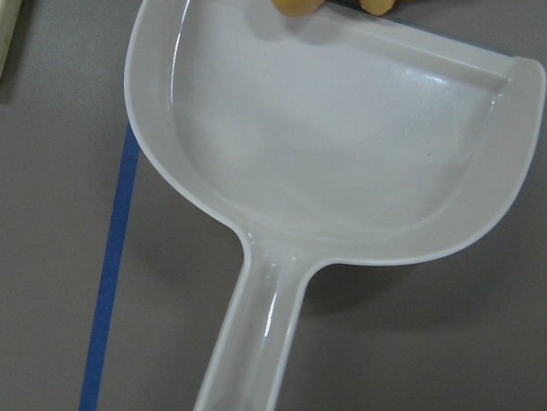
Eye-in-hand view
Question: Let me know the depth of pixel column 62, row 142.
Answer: The camera is 26.1 centimetres from pixel column 62, row 142.

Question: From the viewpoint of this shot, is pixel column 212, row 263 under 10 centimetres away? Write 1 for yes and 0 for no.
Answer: 0

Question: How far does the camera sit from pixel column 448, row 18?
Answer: That's 27.7 centimetres.

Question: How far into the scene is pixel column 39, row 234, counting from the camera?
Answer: Approximately 25.4 centimetres.

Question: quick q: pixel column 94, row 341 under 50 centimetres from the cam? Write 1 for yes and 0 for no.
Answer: 1

